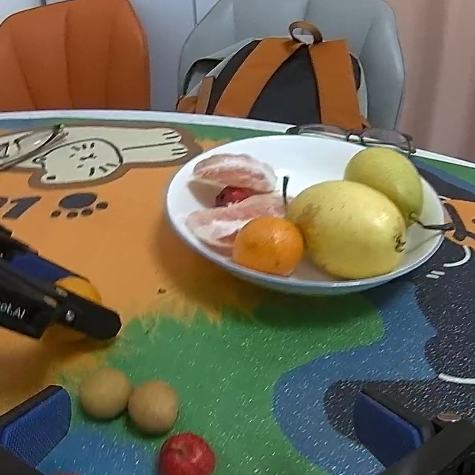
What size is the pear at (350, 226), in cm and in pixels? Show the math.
Physical size ~ 6.6 cm
Endpoints: (325, 181), (377, 275)
Apparent size = sqrt((377 - 325)**2 + (275 - 181)**2) = 107 px
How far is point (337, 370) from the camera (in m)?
0.239
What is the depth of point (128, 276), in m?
0.311
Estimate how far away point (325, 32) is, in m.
0.750
